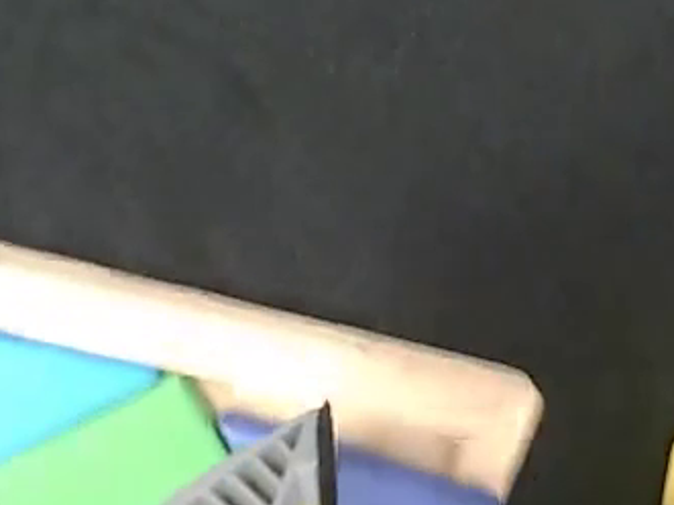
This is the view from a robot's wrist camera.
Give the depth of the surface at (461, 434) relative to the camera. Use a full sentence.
The camera depth at the surface at (461, 434) is 15.9 cm.

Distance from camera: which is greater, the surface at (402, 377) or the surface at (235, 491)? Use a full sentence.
Looking at the surface at (402, 377) and the surface at (235, 491), the one further back is the surface at (402, 377).

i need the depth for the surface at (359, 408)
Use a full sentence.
The surface at (359, 408) is at a depth of 15.6 cm.

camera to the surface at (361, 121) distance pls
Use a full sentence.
The distance from the camera to the surface at (361, 121) is 14.7 cm.

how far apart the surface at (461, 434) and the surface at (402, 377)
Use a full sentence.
The surface at (461, 434) and the surface at (402, 377) are 1.6 cm apart.

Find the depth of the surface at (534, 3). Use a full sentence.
The camera's distance to the surface at (534, 3) comes out to 14.4 cm.

